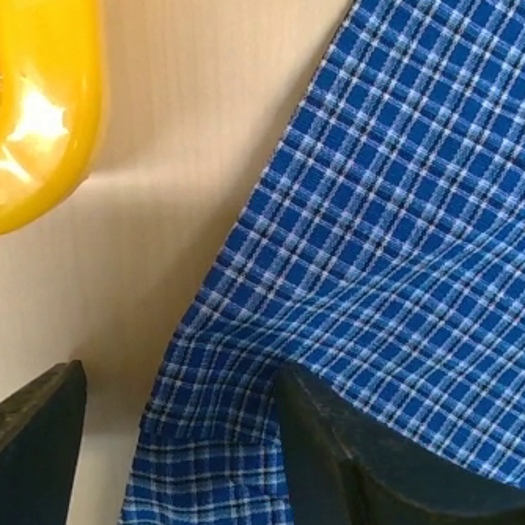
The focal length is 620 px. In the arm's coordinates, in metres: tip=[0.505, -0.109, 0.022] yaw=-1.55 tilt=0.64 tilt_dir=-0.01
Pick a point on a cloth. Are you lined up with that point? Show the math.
Cloth: at (467, 238)
Going straight down, the gripper lands at: (179, 372)
Offset right in the image ≈ 0.066 m
Offset up in the image ≈ 0.033 m
Image right, in the arm's axes = (cos(yaw), sin(yaw)) = (cos(-1.55), sin(-1.55)) = (0.021, -1.000)
Image up, in the arm's axes = (-sin(yaw), cos(yaw)) = (1.000, 0.021)
Move = offset right × image right + offset up × image up = 0.066 × (0.021, -1.000) + 0.033 × (1.000, 0.021) = (0.034, -0.065) m
New position = tip + move = (0.505, -0.109) + (0.034, -0.065) = (0.539, -0.174) m
Length of the move = √(0.034² + (-0.065)²) = 0.073 m
Lined up (within 0.02 m)? 0.073 ≥ 0.02, so no
